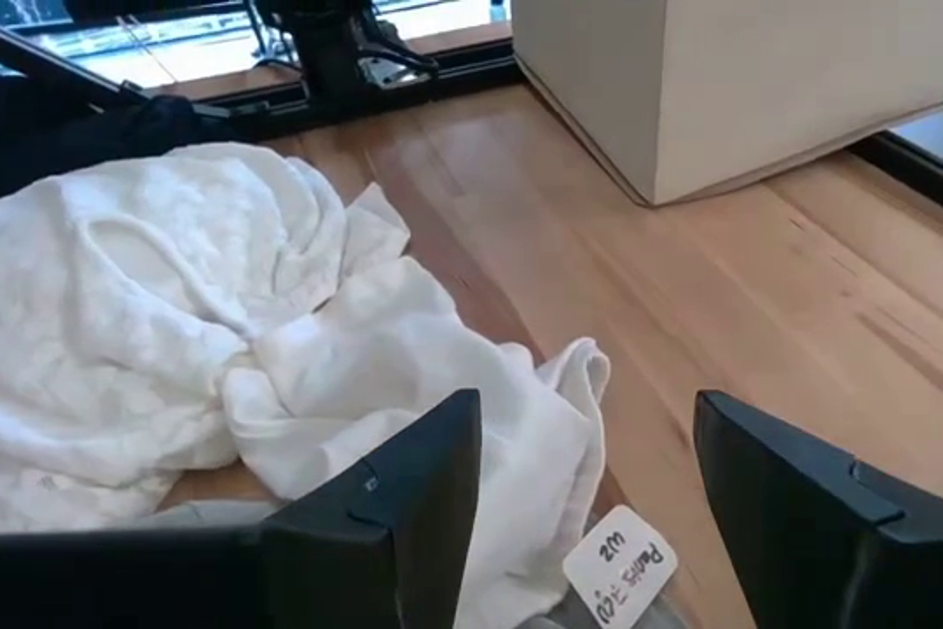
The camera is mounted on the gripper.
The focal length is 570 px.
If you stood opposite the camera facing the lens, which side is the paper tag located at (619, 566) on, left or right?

left

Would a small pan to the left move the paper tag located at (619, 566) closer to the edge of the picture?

yes

